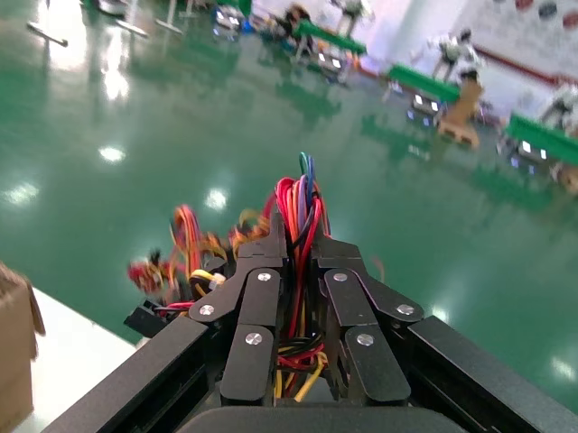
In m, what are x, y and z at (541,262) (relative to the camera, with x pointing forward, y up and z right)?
(3.138, -0.363, 1.960)

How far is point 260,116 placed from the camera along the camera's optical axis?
12.100ft

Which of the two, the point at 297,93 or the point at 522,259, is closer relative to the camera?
the point at 522,259

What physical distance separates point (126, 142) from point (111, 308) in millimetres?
1400

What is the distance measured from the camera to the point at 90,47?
371.4 centimetres

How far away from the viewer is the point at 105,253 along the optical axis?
69.92 inches

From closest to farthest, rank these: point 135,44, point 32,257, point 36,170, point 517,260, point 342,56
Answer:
1. point 32,257
2. point 36,170
3. point 517,260
4. point 135,44
5. point 342,56

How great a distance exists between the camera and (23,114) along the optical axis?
2.44 meters

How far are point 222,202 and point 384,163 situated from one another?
1.92 m

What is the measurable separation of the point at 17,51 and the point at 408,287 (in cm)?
354.4

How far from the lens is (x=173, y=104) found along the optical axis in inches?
129.87

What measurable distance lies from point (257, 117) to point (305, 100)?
1032mm

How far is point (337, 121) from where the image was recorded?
428.1 cm

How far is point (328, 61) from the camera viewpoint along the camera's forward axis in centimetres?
608.0

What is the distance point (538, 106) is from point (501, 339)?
4.90 m

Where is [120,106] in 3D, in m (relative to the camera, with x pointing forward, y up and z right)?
(2.948, 0.838, -1.288)

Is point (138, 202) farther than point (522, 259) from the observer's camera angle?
No

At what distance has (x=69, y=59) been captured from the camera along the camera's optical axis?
3329 mm

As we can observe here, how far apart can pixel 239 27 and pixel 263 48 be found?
0.82 meters

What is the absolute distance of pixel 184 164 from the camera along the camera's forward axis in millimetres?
2607

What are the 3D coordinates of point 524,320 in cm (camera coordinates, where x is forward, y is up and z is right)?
(247.5, -64.4, 144.7)

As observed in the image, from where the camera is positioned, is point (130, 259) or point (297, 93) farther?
point (297, 93)

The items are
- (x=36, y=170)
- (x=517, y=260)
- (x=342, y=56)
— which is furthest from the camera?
(x=342, y=56)
